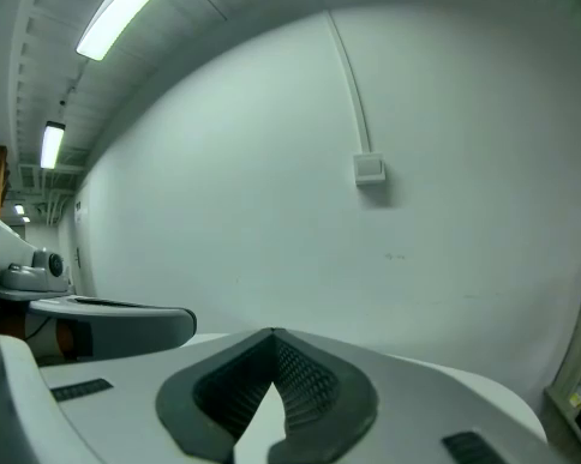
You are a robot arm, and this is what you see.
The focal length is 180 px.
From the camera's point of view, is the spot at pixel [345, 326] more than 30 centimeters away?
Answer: Yes
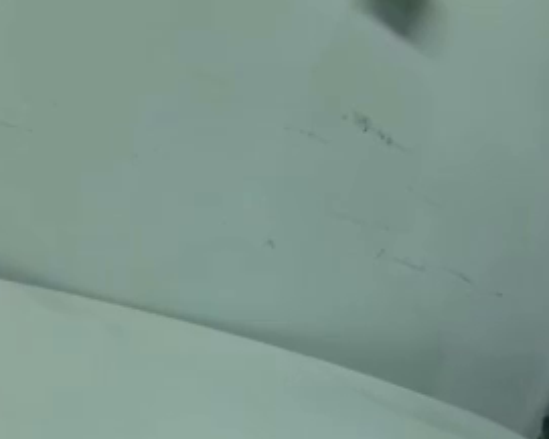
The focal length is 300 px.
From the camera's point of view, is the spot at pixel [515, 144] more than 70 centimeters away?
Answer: No
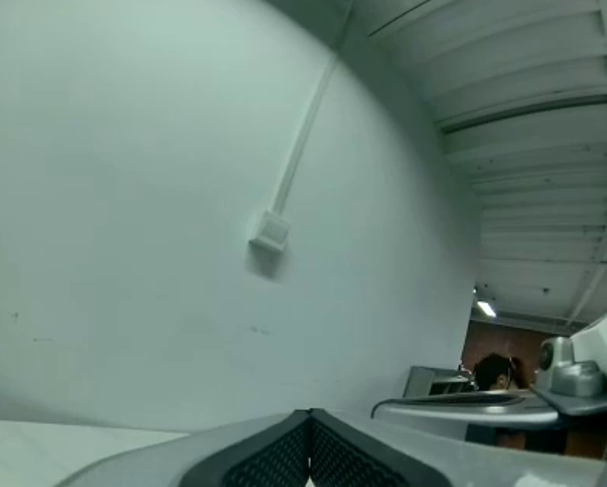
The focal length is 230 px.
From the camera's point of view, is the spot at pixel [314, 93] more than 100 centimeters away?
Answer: No
